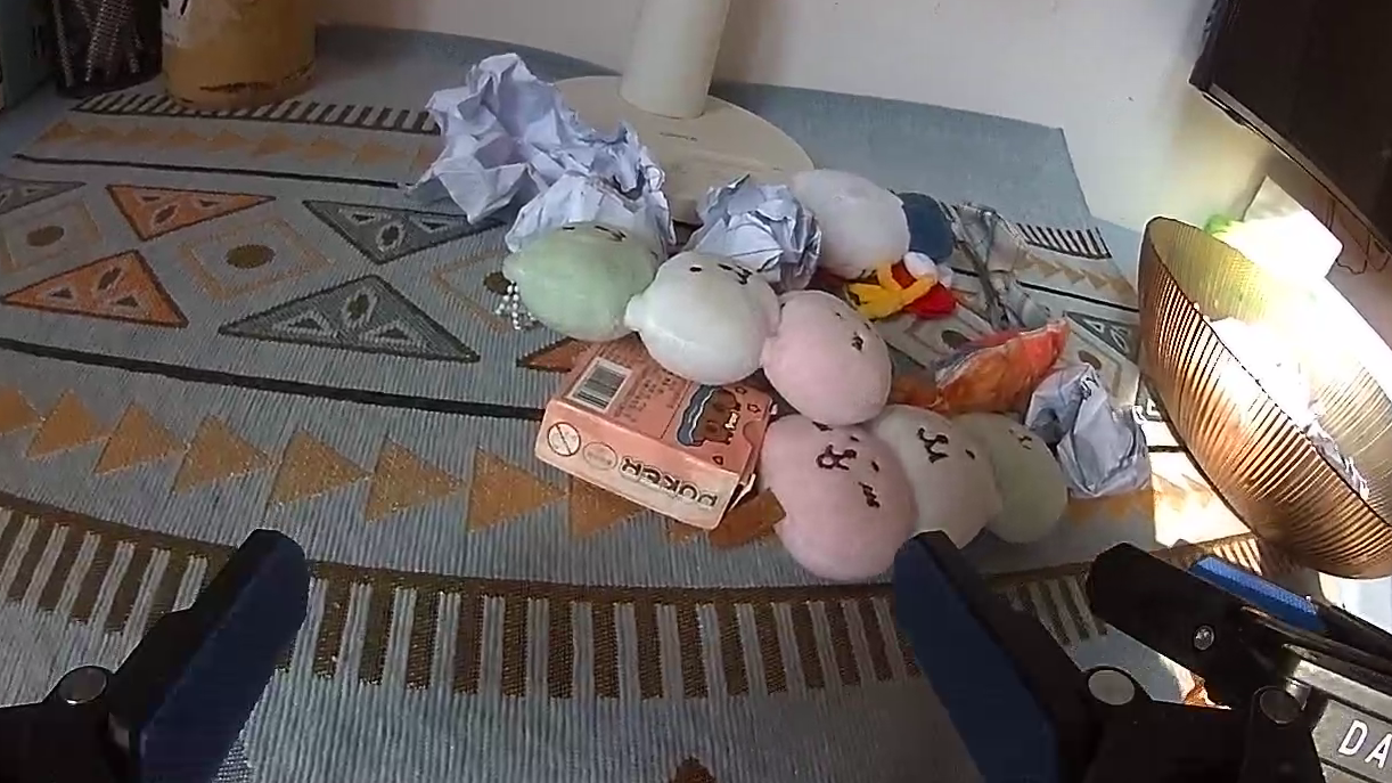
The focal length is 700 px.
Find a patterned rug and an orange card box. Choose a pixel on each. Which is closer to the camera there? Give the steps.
Patterned rug: pixel (567, 773), depth ≈ 12.5 cm
Orange card box: pixel (674, 445), depth ≈ 17.7 cm
Comparison: 12.5 < 17.7
Closer to the camera: patterned rug
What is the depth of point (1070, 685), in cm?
6.1
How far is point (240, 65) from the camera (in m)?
0.315
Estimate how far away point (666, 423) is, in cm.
18.3
